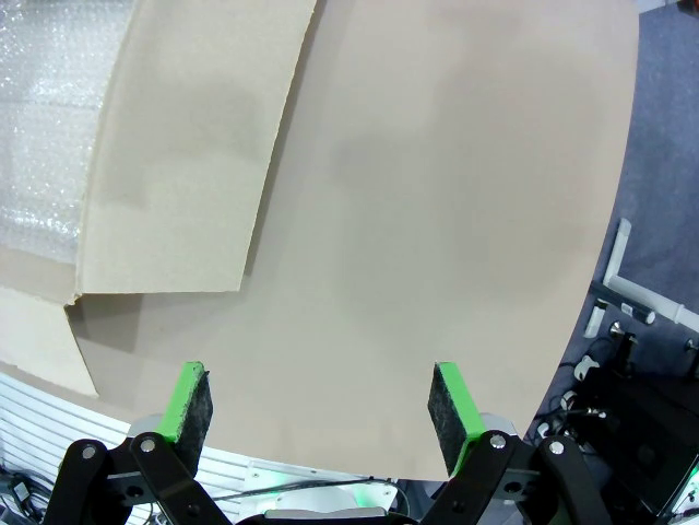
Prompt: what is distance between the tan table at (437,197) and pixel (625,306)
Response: 106.0 cm

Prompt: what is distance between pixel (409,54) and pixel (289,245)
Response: 18.8 cm

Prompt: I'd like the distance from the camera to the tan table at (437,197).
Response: 32.4 cm

